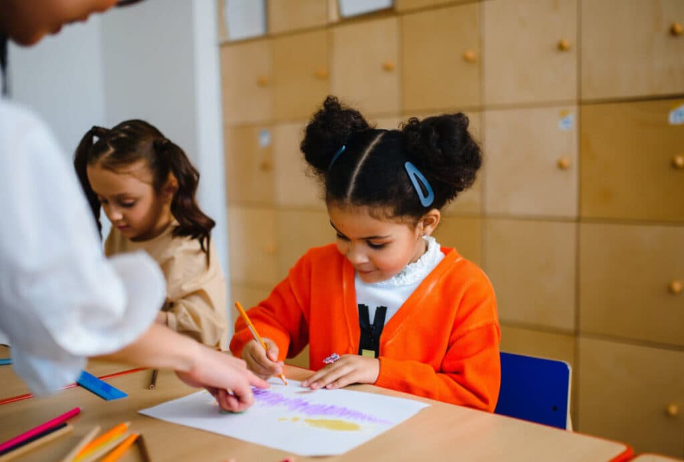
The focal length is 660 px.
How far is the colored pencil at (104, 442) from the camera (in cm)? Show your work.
Edges: (73, 461), (129, 424)
True size across the line of sight ~ 8.8 cm
Apparent size = sqrt((129 - 73)**2 + (461 - 424)**2) = 67 px
Distance from the camera = focal length * true size / apparent size = 660 * 8.8 / 67 = 86.7 cm
